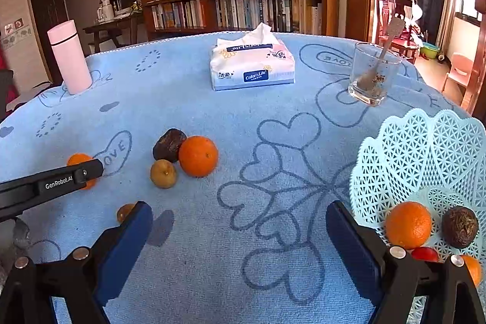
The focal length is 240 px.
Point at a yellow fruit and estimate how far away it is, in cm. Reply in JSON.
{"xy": [163, 175], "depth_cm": 21.2}
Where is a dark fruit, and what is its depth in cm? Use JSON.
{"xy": [167, 145], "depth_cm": 23.7}
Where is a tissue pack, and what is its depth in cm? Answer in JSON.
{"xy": [238, 64], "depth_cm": 33.3}
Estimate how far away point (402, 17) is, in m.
2.06
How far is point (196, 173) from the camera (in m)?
0.22
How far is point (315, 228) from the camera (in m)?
0.17
